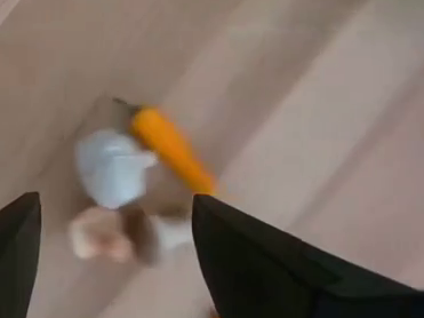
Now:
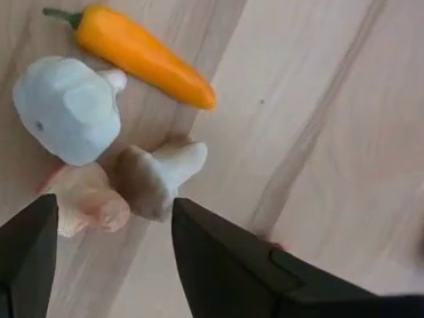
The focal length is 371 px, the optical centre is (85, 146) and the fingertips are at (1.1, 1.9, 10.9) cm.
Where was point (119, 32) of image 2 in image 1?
[160, 129]
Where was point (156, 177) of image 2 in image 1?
[155, 235]
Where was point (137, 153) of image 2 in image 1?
[146, 214]
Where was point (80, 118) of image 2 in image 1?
[117, 176]
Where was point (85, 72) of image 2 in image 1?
[130, 147]
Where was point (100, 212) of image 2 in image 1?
[111, 244]
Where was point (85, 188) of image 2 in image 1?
[105, 222]
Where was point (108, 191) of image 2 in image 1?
[121, 234]
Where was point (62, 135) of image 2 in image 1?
[100, 184]
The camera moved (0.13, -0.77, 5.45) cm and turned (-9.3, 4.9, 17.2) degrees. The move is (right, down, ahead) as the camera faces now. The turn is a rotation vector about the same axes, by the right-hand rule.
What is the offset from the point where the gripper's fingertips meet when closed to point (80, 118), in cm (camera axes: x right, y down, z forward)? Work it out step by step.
Same point in image 1: (117, 176)
Lens distortion: small
With the camera's turn undone = (117, 176) rotated by (9.3, -4.9, -17.2) degrees = (84, 110)
Disparity in y = 110 - 118 = -8 px, too small to triangulate
Depth by eye ~ 11.0 cm
Right of the camera = (x - centre x) * depth / focal length = (80 - 85) * 11.0 / 371 = -0.1 cm
Down from the camera = (y - centre y) * depth / focal length = (118 - 146) * 11.0 / 371 = -0.8 cm
From the fingertips = (right, down, depth) - fingertips = (-0.1, -0.8, 11.0) - (1.1, 1.9, 10.9) = (-1.2, -2.7, 0.1) cm
Between the fingers? no
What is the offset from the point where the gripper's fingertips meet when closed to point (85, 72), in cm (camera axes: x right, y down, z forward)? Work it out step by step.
Same point in image 1: (130, 147)
Lens distortion: small
With the camera's turn undone = (130, 147) rotated by (9.3, -4.9, -17.2) degrees = (88, 79)
Disparity in y = 79 - 72 = 7 px, too small to triangulate
Depth by eye ~ 11.1 cm
Right of the camera = (x - centre x) * depth / focal length = (85 - 85) * 11.1 / 371 = 0.0 cm
Down from the camera = (y - centre y) * depth / focal length = (72 - 146) * 11.1 / 371 = -2.2 cm
From the fingertips = (right, down, depth) - fingertips = (0.0, -2.2, 11.1) - (1.1, 1.9, 10.9) = (-1.1, -4.1, 0.2) cm
Between the fingers? no
